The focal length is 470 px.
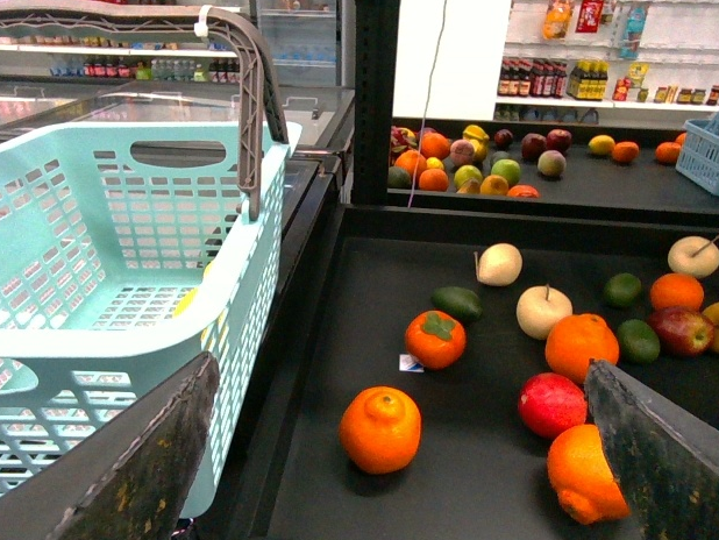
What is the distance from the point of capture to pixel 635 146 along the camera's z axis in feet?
4.923

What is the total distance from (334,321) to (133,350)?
1.930ft

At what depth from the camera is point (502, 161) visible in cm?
132.0

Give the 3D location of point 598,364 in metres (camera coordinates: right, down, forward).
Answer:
(0.051, 0.020, 0.097)

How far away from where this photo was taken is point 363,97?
913 mm

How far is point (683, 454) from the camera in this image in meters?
0.074

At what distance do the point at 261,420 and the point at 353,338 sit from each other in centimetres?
26.7

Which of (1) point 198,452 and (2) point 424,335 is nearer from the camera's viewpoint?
(1) point 198,452

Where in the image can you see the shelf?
(372, 292)

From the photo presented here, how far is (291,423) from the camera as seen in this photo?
54.8cm

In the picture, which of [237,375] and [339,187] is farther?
[339,187]

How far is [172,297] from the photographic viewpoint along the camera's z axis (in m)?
0.537

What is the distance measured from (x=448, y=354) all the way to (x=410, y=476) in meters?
0.183

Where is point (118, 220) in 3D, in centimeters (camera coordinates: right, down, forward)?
(-28.1, -5.8, 53.8)

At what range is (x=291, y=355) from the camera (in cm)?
58.3

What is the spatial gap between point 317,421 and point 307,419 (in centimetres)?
1.2

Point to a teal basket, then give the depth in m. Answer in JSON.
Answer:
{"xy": [116, 256], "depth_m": 0.557}

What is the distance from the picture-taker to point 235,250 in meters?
0.257

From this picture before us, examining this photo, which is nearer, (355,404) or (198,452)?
(198,452)
